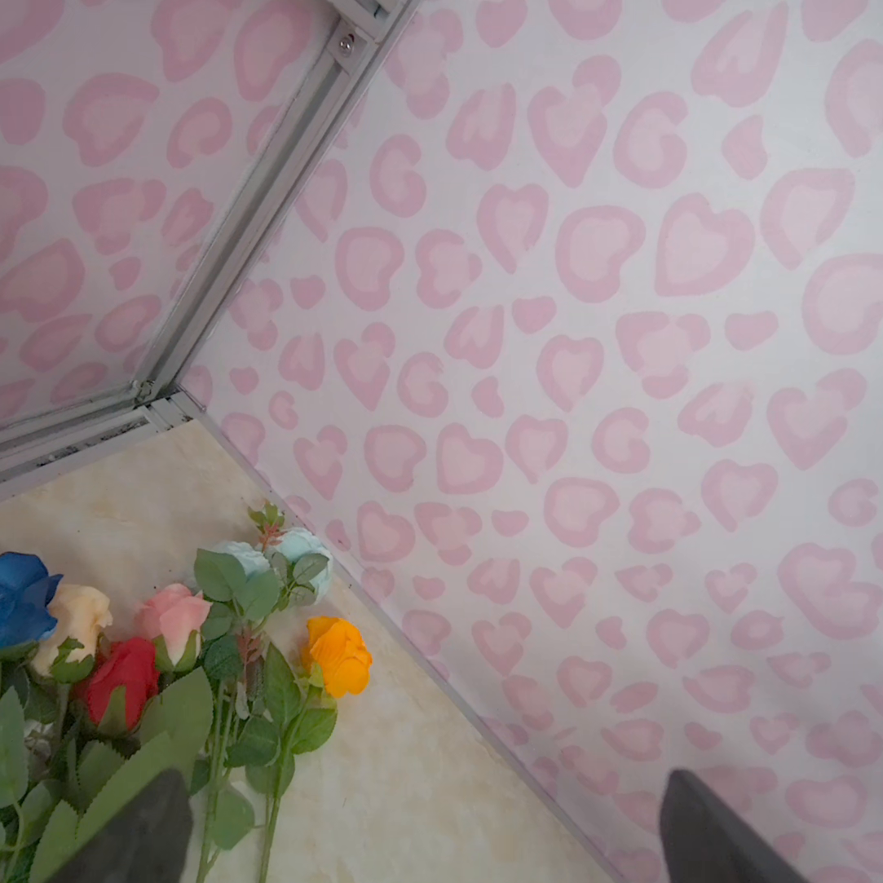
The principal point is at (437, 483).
Tell me the x, y and z of the orange rose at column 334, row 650 as seen from the camera, in mm, with x right, y forward, z up.
=> (-76, 490, -135)
